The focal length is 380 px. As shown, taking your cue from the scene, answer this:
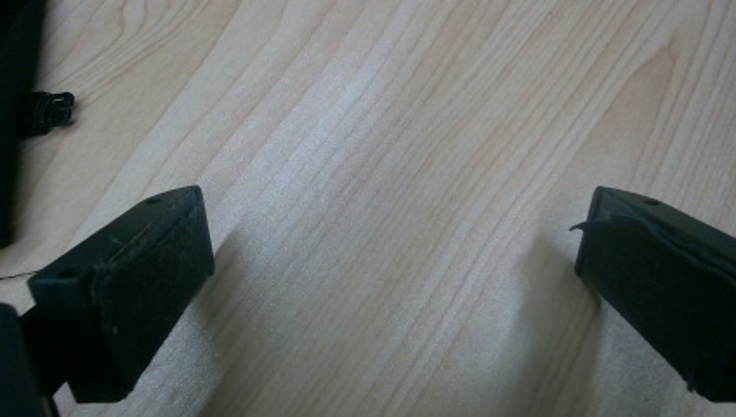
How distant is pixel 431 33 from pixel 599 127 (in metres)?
0.061

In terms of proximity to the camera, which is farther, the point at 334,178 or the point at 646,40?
the point at 646,40

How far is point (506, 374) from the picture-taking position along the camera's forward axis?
0.086 m

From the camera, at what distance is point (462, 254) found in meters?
0.097

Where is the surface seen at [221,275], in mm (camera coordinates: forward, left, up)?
(94, 37, -17)

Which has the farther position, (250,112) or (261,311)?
(250,112)

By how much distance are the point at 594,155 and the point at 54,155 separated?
6.11 inches

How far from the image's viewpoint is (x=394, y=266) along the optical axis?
0.313 feet

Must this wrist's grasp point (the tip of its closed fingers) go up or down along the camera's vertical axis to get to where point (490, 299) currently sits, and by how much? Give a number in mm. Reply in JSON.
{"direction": "down", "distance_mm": 20}

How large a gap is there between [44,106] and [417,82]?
0.361ft

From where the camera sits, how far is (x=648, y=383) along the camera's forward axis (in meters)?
0.085

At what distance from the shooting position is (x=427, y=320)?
0.297 feet

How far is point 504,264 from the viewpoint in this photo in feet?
0.314

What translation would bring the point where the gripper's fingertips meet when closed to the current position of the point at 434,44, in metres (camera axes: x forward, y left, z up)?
(0.013, -0.012, 0.056)

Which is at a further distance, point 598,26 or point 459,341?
point 598,26

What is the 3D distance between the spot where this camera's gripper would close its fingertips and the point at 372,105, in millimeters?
35

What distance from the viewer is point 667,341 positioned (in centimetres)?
6.5

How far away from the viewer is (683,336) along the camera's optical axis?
0.062 meters

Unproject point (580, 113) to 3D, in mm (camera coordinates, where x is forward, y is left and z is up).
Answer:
(114, -65, 29)

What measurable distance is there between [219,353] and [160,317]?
2.6 cm

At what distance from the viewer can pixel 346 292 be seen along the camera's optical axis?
0.093 meters

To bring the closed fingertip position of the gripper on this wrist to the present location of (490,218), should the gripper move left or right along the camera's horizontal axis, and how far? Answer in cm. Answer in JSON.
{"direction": "right", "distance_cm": 2.3}

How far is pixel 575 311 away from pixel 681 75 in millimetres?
89

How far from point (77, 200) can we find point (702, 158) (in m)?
0.177

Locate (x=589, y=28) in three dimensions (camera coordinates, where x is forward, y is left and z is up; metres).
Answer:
(0.128, -0.076, 0.062)
